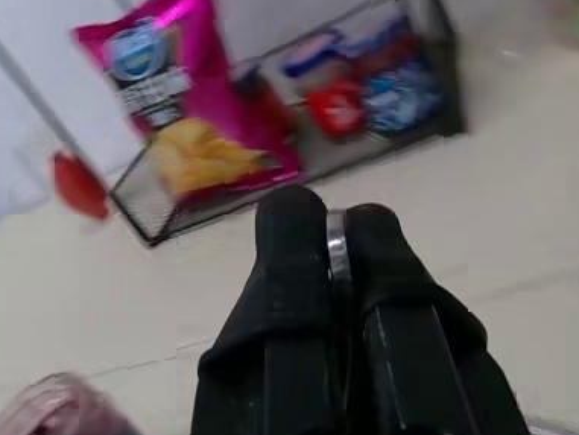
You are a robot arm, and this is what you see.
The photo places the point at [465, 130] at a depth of 0.43 metres.
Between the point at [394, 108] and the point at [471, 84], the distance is 0.08 metres.
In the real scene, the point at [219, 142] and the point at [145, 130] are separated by 0.07 metres, point to point.
